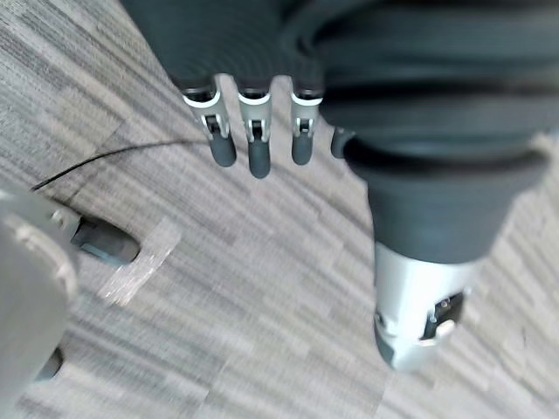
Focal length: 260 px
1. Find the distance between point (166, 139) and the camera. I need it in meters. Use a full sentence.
The depth of point (166, 139) is 0.572 m.
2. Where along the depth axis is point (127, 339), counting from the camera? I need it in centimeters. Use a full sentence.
Point (127, 339) lies at roughly 53.7 cm from the camera.
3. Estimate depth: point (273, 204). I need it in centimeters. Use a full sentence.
The camera sees point (273, 204) at a depth of 68.0 cm.
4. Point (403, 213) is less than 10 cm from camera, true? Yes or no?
yes
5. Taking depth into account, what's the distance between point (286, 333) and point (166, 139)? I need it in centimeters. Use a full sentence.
Taking depth into account, point (286, 333) and point (166, 139) are 54.3 cm apart.
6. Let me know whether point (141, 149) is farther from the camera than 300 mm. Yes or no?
yes
